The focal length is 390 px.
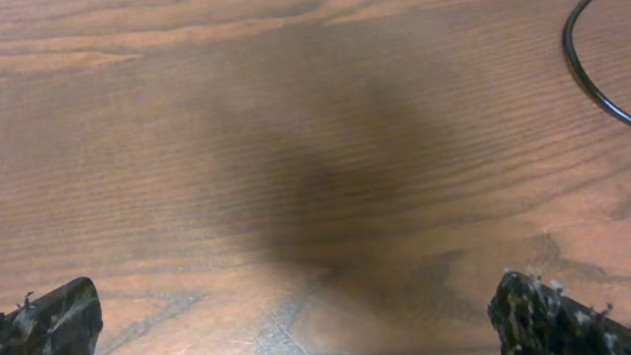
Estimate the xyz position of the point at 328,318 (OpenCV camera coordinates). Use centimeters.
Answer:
(0.7, 8.3, 23.3)

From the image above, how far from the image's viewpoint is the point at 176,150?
0.265 metres

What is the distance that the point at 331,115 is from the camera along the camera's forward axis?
0.904ft

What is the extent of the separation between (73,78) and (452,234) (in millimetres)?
290

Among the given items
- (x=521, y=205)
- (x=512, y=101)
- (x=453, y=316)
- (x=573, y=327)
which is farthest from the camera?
(x=512, y=101)

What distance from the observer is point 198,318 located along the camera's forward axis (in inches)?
9.07

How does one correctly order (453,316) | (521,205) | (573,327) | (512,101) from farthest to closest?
(512,101) → (521,205) → (453,316) → (573,327)

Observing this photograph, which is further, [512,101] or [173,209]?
[512,101]

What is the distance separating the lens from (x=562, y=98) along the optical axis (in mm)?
283

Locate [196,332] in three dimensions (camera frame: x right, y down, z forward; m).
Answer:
(-0.070, 0.092, 0.228)

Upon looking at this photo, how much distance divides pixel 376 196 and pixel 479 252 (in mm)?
70

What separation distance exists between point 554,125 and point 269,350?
0.237m

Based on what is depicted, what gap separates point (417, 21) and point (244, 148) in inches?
6.46

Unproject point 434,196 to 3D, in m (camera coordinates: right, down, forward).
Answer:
(0.075, 0.012, 0.258)

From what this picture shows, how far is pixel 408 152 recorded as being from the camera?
0.268 metres

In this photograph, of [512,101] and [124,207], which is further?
[512,101]

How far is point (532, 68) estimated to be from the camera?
11.43 inches

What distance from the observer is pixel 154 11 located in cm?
30.2

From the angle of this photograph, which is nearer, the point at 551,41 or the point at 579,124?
the point at 579,124

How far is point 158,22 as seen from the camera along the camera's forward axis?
11.77 inches

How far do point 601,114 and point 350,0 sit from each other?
19.4 centimetres

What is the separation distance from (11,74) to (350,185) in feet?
0.884

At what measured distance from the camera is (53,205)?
25.0 cm
